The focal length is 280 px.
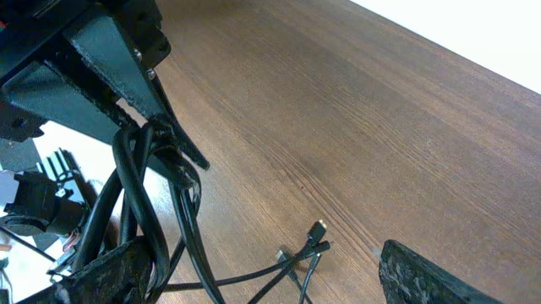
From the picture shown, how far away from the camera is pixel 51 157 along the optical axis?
24.18 inches

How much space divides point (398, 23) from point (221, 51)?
41.1 centimetres

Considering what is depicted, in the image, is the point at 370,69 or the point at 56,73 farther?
the point at 370,69

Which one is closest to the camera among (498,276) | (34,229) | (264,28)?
(498,276)

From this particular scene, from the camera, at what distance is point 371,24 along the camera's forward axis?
2.029ft

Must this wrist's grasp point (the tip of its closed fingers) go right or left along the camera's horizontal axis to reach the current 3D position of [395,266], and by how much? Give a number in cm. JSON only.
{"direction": "right", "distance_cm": 3.8}

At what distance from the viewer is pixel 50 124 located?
687 mm

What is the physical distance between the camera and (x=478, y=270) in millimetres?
383

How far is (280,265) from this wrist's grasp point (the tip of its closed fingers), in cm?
37.4

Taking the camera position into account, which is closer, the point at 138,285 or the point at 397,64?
the point at 138,285

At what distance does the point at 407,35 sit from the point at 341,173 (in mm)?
350

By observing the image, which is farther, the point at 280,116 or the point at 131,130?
the point at 280,116

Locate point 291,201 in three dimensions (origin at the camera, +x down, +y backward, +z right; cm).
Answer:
(8.7, -48.0, 4.0)

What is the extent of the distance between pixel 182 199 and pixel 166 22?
790mm

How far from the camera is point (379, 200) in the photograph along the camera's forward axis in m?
0.451

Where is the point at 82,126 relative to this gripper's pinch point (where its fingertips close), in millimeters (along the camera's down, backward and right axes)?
(-45, -17, -76)

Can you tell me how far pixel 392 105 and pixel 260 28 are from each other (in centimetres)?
37.6

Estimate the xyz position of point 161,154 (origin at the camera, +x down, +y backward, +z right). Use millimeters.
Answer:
(1, -125, -48)

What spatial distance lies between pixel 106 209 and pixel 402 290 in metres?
0.098

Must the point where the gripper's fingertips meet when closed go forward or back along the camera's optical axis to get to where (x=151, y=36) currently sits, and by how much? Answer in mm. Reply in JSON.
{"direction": "forward", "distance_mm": 63}

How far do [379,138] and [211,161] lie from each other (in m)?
0.321

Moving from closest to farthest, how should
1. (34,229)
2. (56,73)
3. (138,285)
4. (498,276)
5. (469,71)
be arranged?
(138,285)
(56,73)
(498,276)
(34,229)
(469,71)

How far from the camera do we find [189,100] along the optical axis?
2.064 feet

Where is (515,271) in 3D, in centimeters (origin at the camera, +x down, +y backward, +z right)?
(16.5, -37.5, 34.0)

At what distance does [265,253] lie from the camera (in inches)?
17.76

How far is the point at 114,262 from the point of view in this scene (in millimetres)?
72

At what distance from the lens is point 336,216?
0.454 metres
